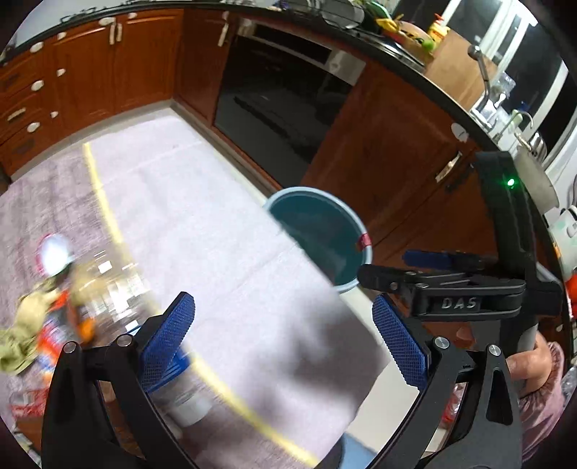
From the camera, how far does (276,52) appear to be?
58.4cm

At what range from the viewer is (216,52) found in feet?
2.406

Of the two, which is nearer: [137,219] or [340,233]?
[137,219]

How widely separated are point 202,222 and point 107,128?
1.313m

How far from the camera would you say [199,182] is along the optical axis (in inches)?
12.43

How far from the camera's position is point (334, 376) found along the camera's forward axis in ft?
0.727

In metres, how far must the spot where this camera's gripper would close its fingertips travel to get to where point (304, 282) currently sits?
0.156

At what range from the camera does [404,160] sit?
52.7 centimetres

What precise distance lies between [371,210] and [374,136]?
0.245 metres

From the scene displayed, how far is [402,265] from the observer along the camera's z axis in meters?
0.697

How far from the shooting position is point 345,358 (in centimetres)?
23.9

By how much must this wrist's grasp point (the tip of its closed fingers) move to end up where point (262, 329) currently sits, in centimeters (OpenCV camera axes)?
(-2.1, 7.0, 10.0)

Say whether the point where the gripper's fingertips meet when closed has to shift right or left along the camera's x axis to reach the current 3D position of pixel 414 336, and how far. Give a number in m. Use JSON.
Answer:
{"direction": "right", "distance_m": 0.053}

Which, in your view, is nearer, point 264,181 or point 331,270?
point 331,270

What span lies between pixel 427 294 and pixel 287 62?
0.788 meters

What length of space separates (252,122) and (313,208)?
1.864 feet

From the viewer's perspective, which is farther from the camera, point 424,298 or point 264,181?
point 264,181

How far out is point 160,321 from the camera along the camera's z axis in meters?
0.079

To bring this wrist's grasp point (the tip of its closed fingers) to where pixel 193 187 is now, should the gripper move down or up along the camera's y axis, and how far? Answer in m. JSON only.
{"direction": "up", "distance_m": 0.105}

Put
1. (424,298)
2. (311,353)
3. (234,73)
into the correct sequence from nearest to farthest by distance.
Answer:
(424,298), (311,353), (234,73)

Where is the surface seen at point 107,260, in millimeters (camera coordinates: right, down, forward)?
(-211, 31, 205)

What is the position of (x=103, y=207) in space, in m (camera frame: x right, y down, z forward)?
(-0.251, -0.037, 0.235)

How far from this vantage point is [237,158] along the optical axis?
1.029 metres

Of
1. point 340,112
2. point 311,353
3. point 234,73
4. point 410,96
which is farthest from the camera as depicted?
point 234,73

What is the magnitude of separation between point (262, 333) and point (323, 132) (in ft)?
2.091

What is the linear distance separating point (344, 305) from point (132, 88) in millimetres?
1468

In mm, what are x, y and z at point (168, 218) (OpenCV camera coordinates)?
(-150, -21, 265)
